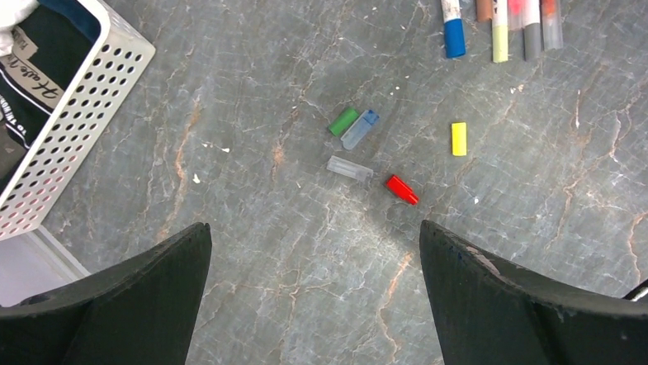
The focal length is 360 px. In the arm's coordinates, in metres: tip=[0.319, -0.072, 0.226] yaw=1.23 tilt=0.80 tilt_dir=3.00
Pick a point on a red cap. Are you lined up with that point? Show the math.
Red cap: pixel (396, 185)
Where the gripper would land if lowered vertically: (358, 181)
Gap right in the picture ≈ 0.038 m
Gap up in the picture ≈ -0.002 m
Picture right, in the arm's axes = (cos(yaw), sin(yaw)) = (cos(1.23), sin(1.23)) = (0.334, 0.942)
Picture up, in the arm's axes = (-sin(yaw), cos(yaw)) = (-0.942, 0.334)
Move = gap right · picture right + gap up · picture up = 0.038 · (0.334, 0.942) + (-0.002) · (-0.942, 0.334) = (0.015, 0.035) m
New position = tip + move = (0.319, -0.072) + (0.015, 0.035) = (0.334, -0.037) m
Length of the move = √(0.015² + 0.035²) = 0.038 m
Lined up (within 0.02 m)? 0.038 ≥ 0.02, so no
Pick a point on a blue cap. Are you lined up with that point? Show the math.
Blue cap: pixel (455, 43)
Where the gripper would land if lowered vertically: (358, 181)
Gap right in the picture ≈ 0.087 m
Gap up in the picture ≈ 0.125 m
Picture right, in the arm's axes = (cos(yaw), sin(yaw)) = (cos(1.23), sin(1.23)) = (0.334, 0.942)
Picture up, in the arm's axes = (-sin(yaw), cos(yaw)) = (-0.942, 0.334)
Move = gap right · picture right + gap up · picture up = 0.087 · (0.334, 0.942) + 0.125 · (-0.942, 0.334) = (-0.089, 0.124) m
New position = tip + move = (0.319, -0.072) + (-0.089, 0.124) = (0.230, 0.052) m
Length of the move = √((-0.089)² + 0.124²) = 0.153 m
Lined up (within 0.02 m)? 0.153 ≥ 0.02, so no
